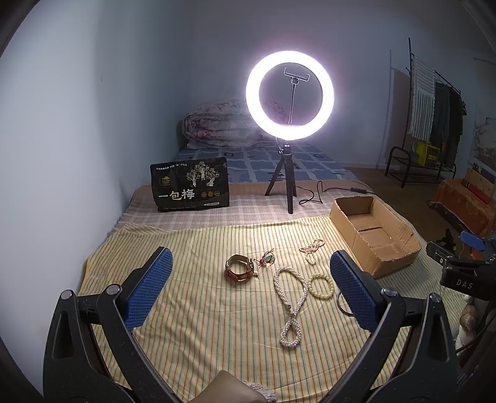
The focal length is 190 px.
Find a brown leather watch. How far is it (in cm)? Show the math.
Pixel: (250, 272)
Endpoints: (225, 272), (253, 262)
Apparent span = √((253 − 225)² + (272 − 262)²) = 30 px
Physical span ≈ 5.9 cm
Distance from the camera = focal length × physical span / apparent span = 190 × 5.9 / 30 = 37.4 cm
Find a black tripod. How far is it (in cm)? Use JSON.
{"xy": [286, 158], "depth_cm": 55.3}
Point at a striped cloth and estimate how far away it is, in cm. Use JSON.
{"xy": [207, 323], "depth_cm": 26.2}
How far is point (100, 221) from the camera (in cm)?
40.1
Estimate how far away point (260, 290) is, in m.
0.328
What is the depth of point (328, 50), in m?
1.322
